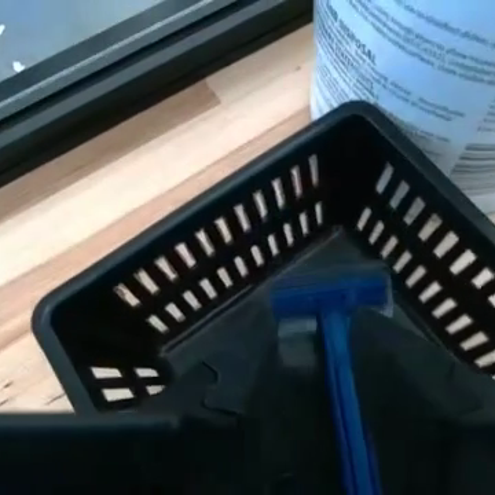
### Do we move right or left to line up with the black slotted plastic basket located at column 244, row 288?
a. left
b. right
a

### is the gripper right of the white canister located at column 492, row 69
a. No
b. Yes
a

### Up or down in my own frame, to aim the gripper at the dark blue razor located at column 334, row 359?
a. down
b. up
a

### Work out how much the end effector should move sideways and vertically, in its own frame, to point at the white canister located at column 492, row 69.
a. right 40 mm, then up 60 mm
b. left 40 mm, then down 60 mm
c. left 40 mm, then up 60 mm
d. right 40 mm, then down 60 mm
a

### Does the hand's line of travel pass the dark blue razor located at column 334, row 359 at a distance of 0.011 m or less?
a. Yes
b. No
b

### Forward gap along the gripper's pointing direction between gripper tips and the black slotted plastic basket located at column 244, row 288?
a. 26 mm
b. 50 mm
b

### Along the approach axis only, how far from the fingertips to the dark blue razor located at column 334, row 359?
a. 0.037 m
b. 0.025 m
b

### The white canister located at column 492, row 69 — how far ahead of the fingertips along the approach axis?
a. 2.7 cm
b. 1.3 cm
b

